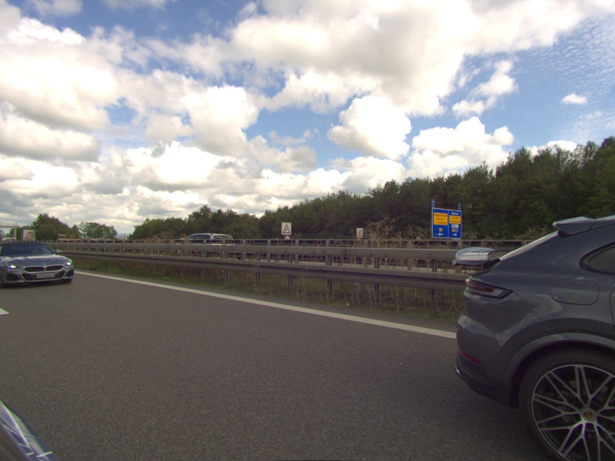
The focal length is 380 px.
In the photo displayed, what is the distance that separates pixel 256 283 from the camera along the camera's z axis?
1100 centimetres

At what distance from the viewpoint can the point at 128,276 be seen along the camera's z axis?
609 inches

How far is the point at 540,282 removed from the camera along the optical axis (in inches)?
97.8

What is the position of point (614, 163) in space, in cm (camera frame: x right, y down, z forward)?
(4029, -855, 4920)

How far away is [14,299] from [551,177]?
223 ft

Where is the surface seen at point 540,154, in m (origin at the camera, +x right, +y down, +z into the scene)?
(40.83, -12.95, 66.12)

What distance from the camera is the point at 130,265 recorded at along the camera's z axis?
18.2m

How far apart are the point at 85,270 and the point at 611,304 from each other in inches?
780

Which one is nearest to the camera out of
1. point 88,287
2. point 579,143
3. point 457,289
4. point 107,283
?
point 457,289

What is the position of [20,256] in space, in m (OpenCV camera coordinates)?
(-10.18, 0.88, 13.89)

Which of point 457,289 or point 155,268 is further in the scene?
point 155,268

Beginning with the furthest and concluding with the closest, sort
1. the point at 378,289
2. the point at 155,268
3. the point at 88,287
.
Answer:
1. the point at 155,268
2. the point at 88,287
3. the point at 378,289

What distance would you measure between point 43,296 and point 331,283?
7441mm

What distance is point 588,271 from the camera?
7.49ft

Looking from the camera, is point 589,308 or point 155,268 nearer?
point 589,308

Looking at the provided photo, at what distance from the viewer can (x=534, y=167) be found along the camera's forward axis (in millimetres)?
65916

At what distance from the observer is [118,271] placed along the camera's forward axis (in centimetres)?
1628

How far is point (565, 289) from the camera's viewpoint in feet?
7.80

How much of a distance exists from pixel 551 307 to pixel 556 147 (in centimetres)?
7928

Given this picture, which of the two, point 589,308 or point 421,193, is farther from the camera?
point 421,193

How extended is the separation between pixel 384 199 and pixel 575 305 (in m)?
76.5

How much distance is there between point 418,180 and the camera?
77609 millimetres

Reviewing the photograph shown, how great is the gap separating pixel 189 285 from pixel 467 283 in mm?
10804
